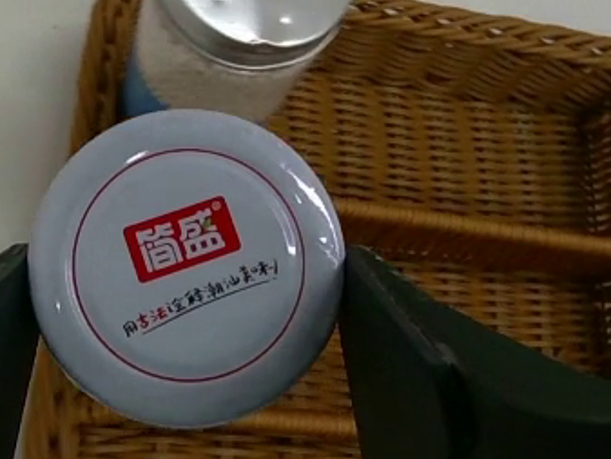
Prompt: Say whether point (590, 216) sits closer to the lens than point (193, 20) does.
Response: no

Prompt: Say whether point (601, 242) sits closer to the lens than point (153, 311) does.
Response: no

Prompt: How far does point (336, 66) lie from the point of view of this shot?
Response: The photo places point (336, 66) at a depth of 36.0 cm.

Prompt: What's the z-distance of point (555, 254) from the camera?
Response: The camera sees point (555, 254) at a depth of 33.9 cm.

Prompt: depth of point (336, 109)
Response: From the viewpoint of this photo, point (336, 109) is 36.7 cm away.

